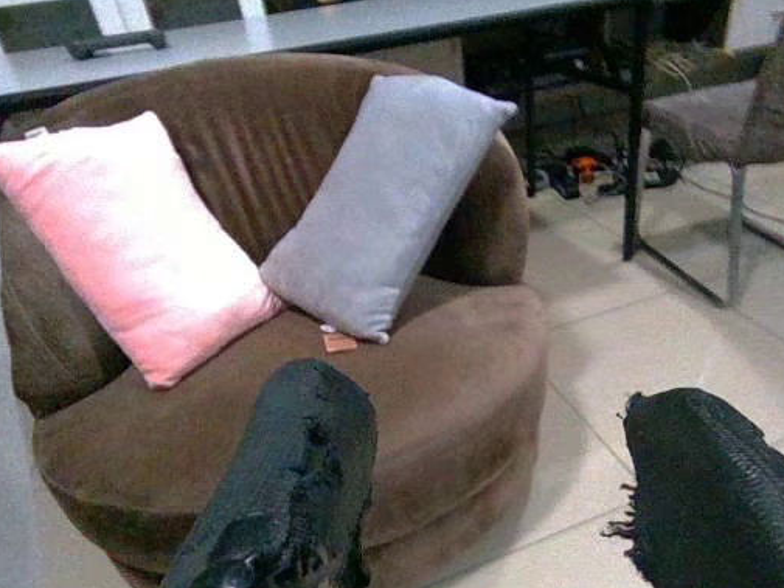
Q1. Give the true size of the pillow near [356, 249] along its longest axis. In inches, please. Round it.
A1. It's about 15 in long.

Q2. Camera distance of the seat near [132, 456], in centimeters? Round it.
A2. It's roughly 80 cm from the lens.

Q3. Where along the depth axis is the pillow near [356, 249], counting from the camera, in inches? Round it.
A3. I'd say 35 in.

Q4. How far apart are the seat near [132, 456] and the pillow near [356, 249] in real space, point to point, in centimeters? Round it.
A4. It comes to 40 cm.

